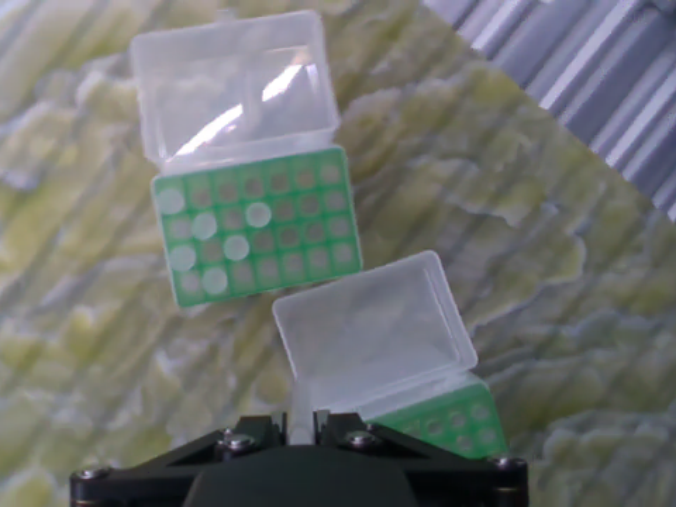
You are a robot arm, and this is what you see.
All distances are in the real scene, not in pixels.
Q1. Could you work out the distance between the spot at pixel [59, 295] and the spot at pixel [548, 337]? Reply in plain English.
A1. About 42.8 centimetres, straight-line.

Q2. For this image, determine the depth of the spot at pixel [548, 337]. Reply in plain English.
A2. That's 58.7 centimetres.

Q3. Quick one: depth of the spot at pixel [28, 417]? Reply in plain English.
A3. 52.8 centimetres, roughly.

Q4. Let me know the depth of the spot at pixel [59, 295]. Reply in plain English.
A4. Close to 52.0 centimetres.

